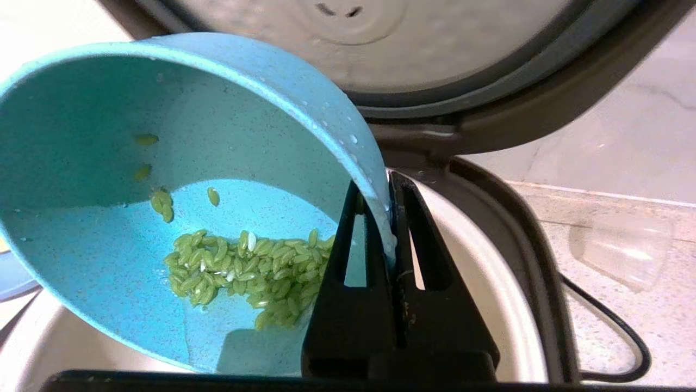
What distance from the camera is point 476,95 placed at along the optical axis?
179 millimetres

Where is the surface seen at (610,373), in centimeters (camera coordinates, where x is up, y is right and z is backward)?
(-15.2, 22.6, -30.0)

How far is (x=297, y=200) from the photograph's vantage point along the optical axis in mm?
161

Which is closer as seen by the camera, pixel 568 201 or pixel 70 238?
pixel 70 238

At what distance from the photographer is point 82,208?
0.441 ft

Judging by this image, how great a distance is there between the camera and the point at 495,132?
0.194 metres

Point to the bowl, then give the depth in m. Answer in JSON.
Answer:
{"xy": [179, 179], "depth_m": 0.158}

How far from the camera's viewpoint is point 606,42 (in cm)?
13.3

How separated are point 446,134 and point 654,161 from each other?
0.289 metres

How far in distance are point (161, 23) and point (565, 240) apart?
42.5 centimetres

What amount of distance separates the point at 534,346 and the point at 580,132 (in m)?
0.279

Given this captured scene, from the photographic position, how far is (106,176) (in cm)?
13.8

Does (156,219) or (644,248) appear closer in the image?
(156,219)

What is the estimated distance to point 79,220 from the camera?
5.24 inches

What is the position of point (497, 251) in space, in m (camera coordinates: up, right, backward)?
(-0.029, 0.077, -0.184)

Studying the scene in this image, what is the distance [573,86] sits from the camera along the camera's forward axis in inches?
5.96

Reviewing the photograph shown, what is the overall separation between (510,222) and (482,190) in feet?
0.098

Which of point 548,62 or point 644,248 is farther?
point 644,248
